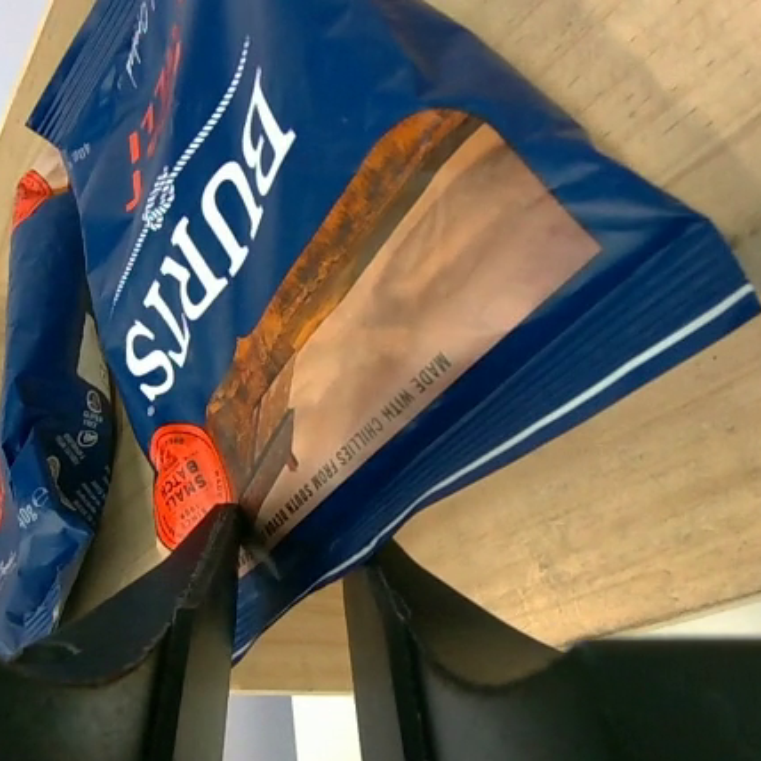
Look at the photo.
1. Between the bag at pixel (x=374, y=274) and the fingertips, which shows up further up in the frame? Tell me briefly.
In the frame, the bag at pixel (x=374, y=274) appears further up.
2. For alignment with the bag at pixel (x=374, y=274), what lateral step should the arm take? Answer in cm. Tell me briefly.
For the bag at pixel (x=374, y=274): 1.4 cm right.
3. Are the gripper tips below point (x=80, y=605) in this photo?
No.
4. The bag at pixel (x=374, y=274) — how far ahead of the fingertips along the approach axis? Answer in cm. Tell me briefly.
I'd say 0.9 cm.
